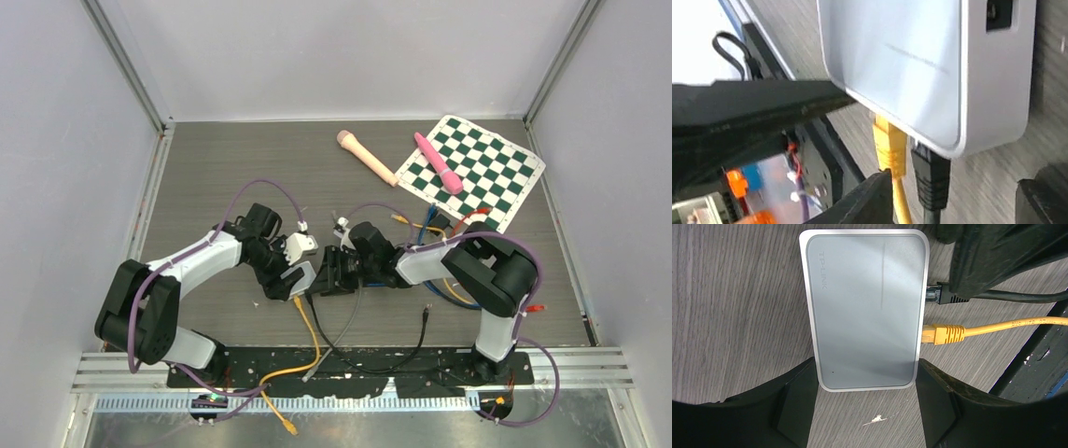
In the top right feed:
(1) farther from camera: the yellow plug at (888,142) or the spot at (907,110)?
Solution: The yellow plug at (888,142).
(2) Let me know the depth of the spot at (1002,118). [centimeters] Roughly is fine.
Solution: Approximately 12 centimeters.
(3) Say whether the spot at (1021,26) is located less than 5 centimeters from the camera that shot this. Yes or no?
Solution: No.
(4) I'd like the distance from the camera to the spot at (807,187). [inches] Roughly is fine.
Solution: Approximately 17 inches.
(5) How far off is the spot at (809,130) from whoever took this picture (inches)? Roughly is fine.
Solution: Approximately 14 inches.
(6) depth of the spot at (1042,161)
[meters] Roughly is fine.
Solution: Approximately 0.13 meters.
